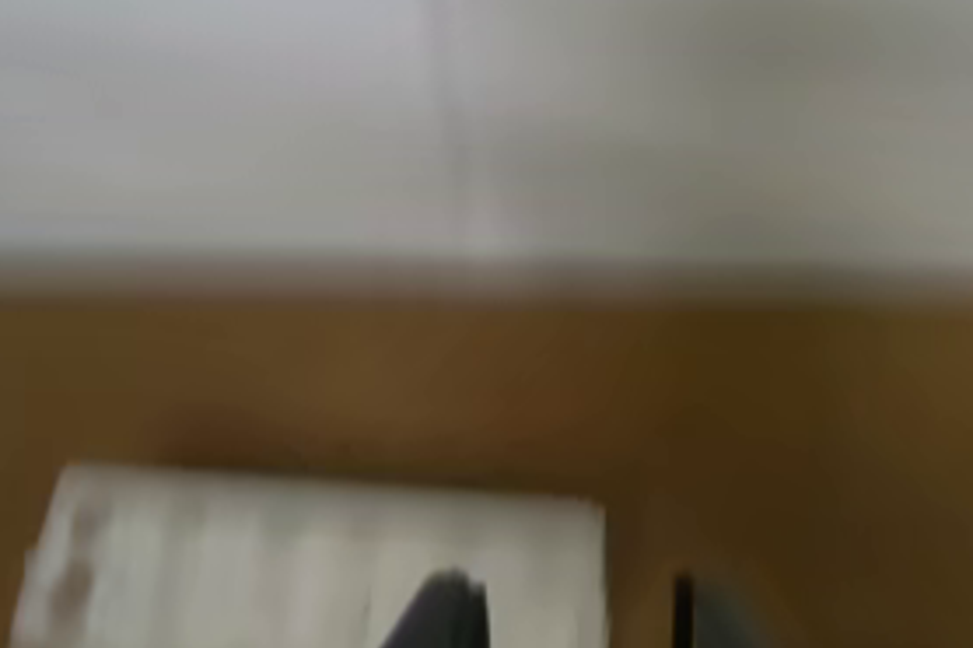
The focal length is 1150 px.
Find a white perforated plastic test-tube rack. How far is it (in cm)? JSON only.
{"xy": [222, 583], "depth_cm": 35.0}
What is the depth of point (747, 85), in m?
0.41
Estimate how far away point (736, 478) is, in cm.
45.9
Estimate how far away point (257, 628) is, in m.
0.35
